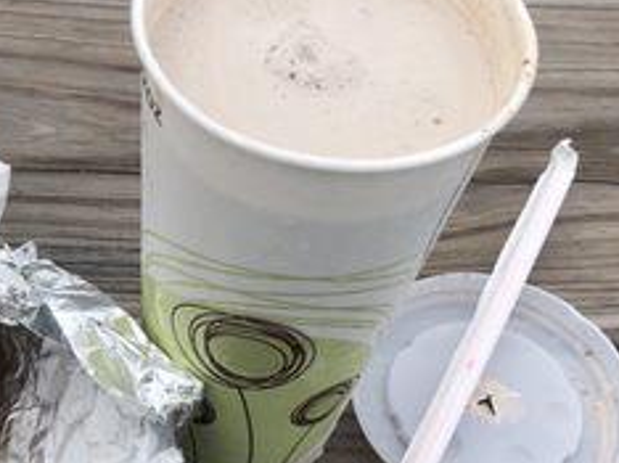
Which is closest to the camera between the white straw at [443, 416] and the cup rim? The cup rim, I think.
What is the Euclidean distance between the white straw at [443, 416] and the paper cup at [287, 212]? My estimate is 121 mm.
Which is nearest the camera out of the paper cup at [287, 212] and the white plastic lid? The paper cup, it seems.
